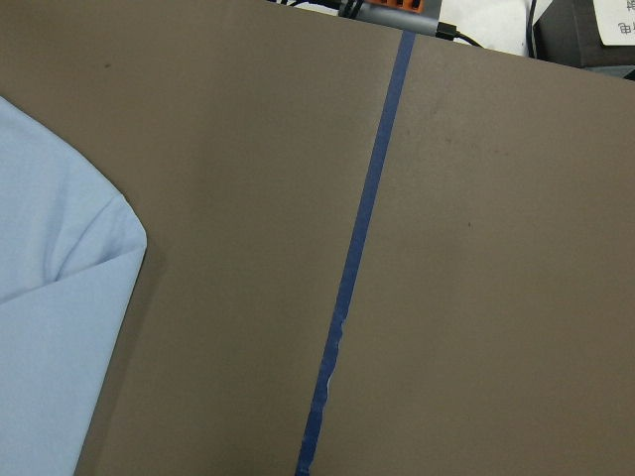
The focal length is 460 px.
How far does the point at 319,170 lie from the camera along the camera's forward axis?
0.338 metres

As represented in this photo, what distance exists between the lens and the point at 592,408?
1.039 ft

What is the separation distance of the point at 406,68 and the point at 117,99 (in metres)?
0.219

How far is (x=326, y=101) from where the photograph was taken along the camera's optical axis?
1.131 ft

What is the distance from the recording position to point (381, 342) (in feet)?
1.056

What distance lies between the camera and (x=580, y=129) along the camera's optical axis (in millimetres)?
342

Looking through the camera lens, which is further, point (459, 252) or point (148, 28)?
point (148, 28)

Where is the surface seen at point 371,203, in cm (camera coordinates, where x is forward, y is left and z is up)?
(33.5, -3.8, 2.4)

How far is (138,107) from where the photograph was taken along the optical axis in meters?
0.345

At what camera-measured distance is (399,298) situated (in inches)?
12.83

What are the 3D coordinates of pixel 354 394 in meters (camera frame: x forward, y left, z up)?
(0.317, -0.025, -0.109)

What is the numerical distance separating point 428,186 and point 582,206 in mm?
114

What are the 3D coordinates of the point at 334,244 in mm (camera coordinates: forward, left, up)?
(331, -12, -6)

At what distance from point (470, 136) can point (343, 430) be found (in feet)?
0.756

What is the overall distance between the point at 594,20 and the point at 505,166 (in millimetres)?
183

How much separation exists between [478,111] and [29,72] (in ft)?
1.122

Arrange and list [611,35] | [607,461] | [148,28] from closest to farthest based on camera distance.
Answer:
[607,461] < [148,28] < [611,35]

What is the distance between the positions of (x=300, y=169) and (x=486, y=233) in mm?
143

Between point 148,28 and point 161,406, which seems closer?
point 161,406

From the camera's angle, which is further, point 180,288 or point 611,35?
point 611,35

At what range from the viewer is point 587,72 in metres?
0.348

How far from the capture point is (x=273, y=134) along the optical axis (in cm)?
34.2

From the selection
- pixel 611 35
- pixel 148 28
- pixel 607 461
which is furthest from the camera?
pixel 611 35
